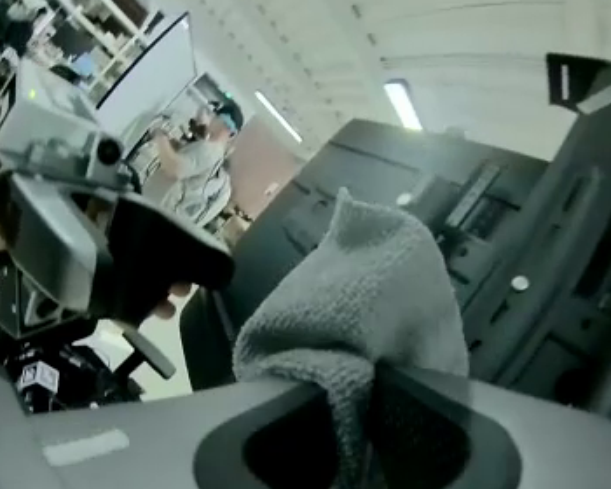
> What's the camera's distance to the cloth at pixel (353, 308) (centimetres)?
9.8 centimetres
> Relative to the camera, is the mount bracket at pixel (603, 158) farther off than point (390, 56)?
nope
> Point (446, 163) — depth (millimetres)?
396 millimetres
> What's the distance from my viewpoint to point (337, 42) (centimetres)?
217.0 centimetres
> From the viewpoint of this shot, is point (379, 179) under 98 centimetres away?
yep
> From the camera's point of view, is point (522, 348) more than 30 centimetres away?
nope
